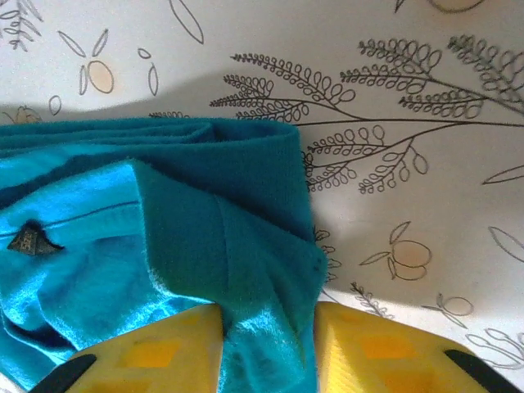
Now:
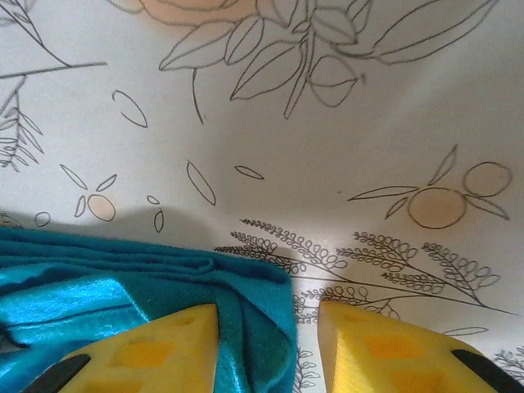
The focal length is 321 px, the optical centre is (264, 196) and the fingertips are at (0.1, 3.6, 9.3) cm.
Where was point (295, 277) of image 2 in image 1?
[298, 126]
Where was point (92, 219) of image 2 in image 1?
[95, 94]
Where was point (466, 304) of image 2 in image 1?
[514, 127]
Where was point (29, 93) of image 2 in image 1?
out of view
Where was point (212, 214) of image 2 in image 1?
[202, 56]
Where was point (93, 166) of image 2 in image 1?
[86, 25]
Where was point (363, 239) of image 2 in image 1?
[370, 51]
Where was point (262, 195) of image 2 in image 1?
[249, 15]
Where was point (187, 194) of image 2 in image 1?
[175, 36]
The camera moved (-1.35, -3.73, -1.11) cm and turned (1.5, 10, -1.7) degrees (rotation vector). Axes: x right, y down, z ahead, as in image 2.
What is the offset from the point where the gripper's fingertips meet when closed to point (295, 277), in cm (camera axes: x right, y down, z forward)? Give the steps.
Match in image 1: (298, 126)
Lens distortion: small
With the camera's turn undone = (298, 126) rotated by (-1.5, -10, 1.7) degrees = (244, 135)
Shift in y = 135 − 277 = -142 px
Pixels from centre = 135 − 196 = -61 px
Depth = (focal length × move down − pixels from centre × move ahead) ÷ shift = (321 × (-3.73) − (-61) × (-1.11)) ÷ (-142) = (-1197.33 − 67.71) ÷ (-142) = -1265.04 ÷ (-142) = 8.9 cm
Right of the camera = (x − centre x) × depth ÷ focal length = (295 − 264) × 8.9 ÷ 321 = 0.9 cm
Down from the camera = (y − centre y) × depth ÷ focal length = (277 − 196) × 8.9 ÷ 321 = 2.2 cm
From the fingertips = (right, down, depth) − fingertips = (0.9, 2.2, 8.9) − (0.1, 3.6, 9.3) = (0.8, -1.4, -0.4) cm
Between the fingers? maybe
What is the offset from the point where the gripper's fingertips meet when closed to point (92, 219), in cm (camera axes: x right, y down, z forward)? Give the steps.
Match in image 1: (95, 94)
Lens distortion: small
With the camera's turn undone = (95, 94) rotated by (-1.5, -10, 1.7) degrees = (21, 85)
Shift in y = 85 − 219 = -134 px
Pixels from centre = 85 − 196 = -111 px
Depth = (focal length × move down − pixels from centre × move ahead) ÷ shift = (321 × (-3.73) − (-111) × (-1.11)) ÷ (-134) = (-1197.33 − 123.21) ÷ (-134) = -1320.54 ÷ (-134) = 9.9 cm
Right of the camera = (x − centre x) × depth ÷ focal length = (92 − 264) × 9.9 ÷ 321 = -5.3 cm
Down from the camera = (y − centre y) × depth ÷ focal length = (219 − 196) × 9.9 ÷ 321 = 0.7 cm
From the fingertips = (right, down, depth) − fingertips = (-5.3, 0.7, 9.9) − (0.1, 3.6, 9.3) = (-5.4, -2.9, 0.6) cm
Between the fingers? no
